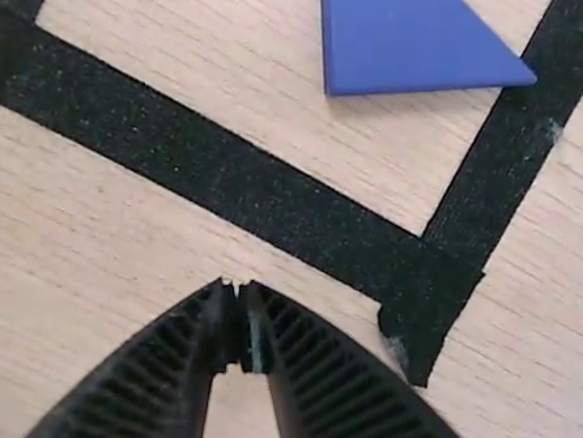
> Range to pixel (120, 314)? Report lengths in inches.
around 5.5in
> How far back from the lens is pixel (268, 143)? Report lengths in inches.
around 5.4in
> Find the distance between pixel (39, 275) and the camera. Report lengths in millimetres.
around 136mm
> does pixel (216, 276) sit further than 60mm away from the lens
yes
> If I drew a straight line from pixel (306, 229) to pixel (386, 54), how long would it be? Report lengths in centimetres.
around 4.3cm
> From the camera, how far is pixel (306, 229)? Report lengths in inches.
around 5.6in
